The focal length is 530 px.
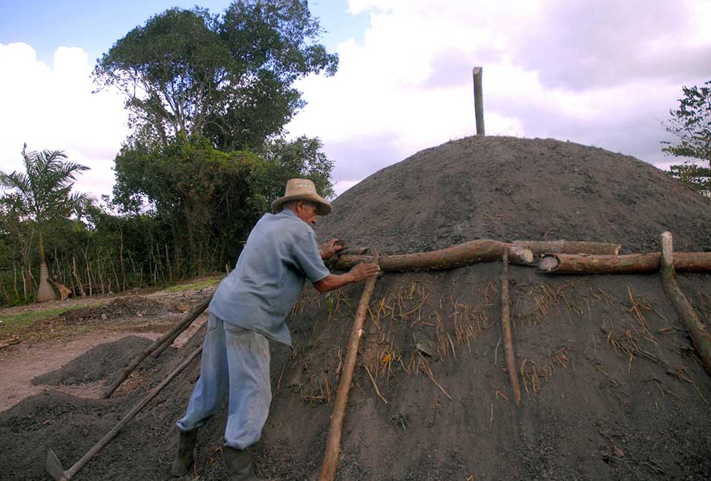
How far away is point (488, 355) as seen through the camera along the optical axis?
3.62 metres

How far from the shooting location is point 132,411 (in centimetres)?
441

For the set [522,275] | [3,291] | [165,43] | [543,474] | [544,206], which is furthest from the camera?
[165,43]

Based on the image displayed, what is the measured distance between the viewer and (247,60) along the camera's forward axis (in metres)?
22.8

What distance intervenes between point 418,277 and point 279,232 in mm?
1233

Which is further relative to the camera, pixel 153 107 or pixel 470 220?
pixel 153 107

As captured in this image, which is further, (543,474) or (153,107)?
(153,107)

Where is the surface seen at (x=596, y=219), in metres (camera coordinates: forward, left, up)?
(4.54, -2.06, 0.18)

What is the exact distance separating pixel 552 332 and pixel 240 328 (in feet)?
6.97

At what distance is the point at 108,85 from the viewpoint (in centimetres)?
2123

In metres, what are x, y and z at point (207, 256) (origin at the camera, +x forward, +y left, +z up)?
(18.39, 5.16, -0.54)

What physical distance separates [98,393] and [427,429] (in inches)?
182

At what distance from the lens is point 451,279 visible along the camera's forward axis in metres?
4.09

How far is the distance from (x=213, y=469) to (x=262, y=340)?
1.06m

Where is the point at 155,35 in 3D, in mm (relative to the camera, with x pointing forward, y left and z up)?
(21695, 8231, 8435)

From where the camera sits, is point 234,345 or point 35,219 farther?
point 35,219

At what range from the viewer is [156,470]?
3.99 metres

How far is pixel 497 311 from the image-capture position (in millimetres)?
3788

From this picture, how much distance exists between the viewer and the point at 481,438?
10.7 ft

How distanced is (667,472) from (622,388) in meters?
0.51

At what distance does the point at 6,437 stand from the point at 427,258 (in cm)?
392

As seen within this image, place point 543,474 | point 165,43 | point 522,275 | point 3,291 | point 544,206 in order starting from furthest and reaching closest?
point 165,43 → point 3,291 → point 544,206 → point 522,275 → point 543,474

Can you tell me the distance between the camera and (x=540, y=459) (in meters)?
3.13
